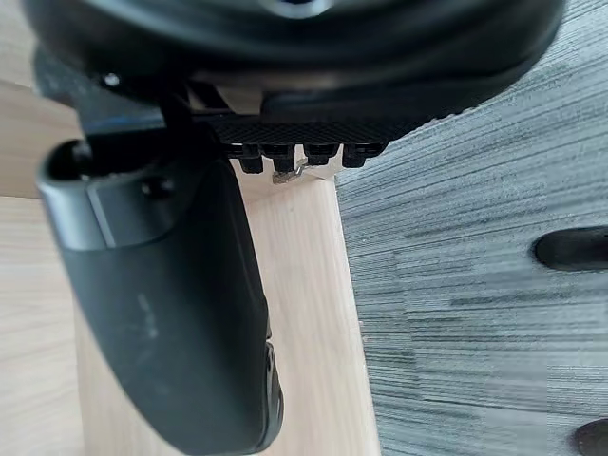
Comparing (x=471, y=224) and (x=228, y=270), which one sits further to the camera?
(x=471, y=224)

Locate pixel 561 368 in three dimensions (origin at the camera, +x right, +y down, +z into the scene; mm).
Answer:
(412, 225, 461)

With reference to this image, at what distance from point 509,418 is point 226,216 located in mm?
664

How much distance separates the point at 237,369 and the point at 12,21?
1.069 feet

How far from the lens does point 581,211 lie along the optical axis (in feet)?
1.476

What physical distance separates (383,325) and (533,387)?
27.1 centimetres

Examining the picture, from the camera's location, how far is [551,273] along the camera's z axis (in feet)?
1.546

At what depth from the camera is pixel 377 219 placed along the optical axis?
643 mm

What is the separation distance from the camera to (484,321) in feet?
1.723

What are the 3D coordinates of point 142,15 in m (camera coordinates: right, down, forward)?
(-0.023, -0.030, 0.040)

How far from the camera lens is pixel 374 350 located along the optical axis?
0.648m

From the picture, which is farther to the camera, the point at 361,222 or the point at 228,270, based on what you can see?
the point at 361,222

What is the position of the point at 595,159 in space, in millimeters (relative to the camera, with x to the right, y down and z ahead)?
(445, -111, 440)

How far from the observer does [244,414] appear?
0.246ft

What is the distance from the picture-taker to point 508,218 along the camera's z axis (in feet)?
1.657

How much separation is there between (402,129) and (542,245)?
53.8 cm

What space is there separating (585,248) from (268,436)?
552 mm

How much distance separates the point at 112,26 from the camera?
41mm

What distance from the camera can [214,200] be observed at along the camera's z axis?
0.060 m

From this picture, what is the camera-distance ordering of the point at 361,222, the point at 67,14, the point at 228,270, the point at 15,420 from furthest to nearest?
the point at 361,222 > the point at 15,420 > the point at 228,270 > the point at 67,14

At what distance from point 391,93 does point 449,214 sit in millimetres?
566

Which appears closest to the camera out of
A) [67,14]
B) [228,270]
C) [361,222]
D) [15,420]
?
[67,14]
